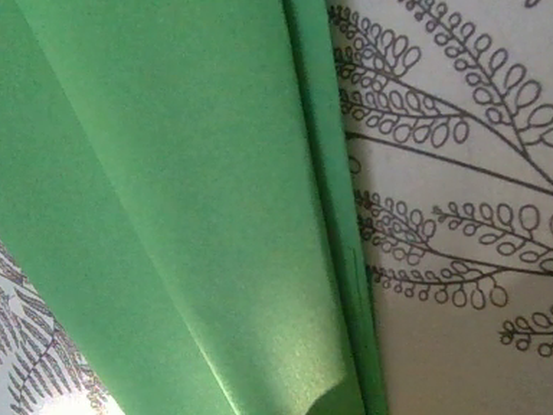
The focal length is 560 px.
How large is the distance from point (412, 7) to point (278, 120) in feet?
0.069

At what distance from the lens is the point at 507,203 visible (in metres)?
0.061

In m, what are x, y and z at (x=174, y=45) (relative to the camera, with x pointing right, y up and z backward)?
(-0.014, 0.023, -0.080)

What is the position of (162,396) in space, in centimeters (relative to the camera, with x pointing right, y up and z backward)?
(-2.2, -3.7, -10.7)

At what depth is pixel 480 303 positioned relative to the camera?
0.065 metres

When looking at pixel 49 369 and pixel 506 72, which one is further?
pixel 49 369

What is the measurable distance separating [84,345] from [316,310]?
0.064m

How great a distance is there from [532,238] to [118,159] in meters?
0.065

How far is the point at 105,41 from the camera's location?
0.089 metres

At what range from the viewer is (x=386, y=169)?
0.069m

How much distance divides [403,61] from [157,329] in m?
0.065

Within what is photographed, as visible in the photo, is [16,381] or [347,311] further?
[16,381]

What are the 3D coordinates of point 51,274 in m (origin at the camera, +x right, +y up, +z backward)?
(-0.048, -0.014, -0.120)

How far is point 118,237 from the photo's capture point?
0.339ft

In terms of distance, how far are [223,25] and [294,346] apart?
1.78 inches

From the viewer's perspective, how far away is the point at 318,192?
0.244 feet

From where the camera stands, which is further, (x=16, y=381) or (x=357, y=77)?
(x=16, y=381)

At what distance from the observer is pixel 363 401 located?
7.9 centimetres

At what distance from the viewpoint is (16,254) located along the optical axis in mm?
126

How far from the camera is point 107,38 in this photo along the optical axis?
89 mm

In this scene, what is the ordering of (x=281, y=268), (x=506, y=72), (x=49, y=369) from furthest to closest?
(x=49, y=369) > (x=281, y=268) > (x=506, y=72)

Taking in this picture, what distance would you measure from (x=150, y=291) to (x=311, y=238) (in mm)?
39

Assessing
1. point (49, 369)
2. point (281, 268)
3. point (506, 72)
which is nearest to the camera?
point (506, 72)
